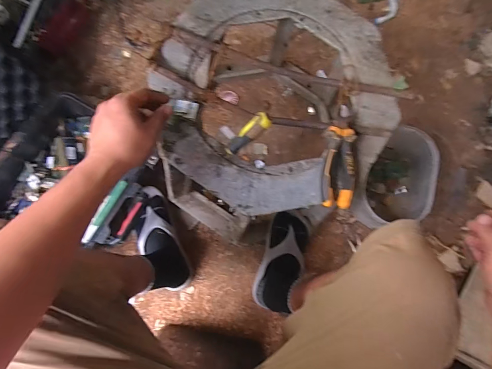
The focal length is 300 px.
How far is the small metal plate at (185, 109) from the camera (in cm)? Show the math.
Edges: (171, 104), (198, 112)
Physical span across the view ~ 4.3 cm
Apparent span = sqrt((198 - 171)**2 + (112 - 104)**2) = 28 px
Distance = focal length * physical span / apparent span = 300 * 4.3 / 28 = 46.1 cm
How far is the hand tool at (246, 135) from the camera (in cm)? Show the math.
Edges: (229, 153), (267, 115)
Physical span across the view ~ 8.0 cm
Apparent span = sqrt((267 - 229)**2 + (153 - 115)**2) = 54 px
Distance = focal length * physical span / apparent span = 300 * 8.0 / 54 = 44.4 cm
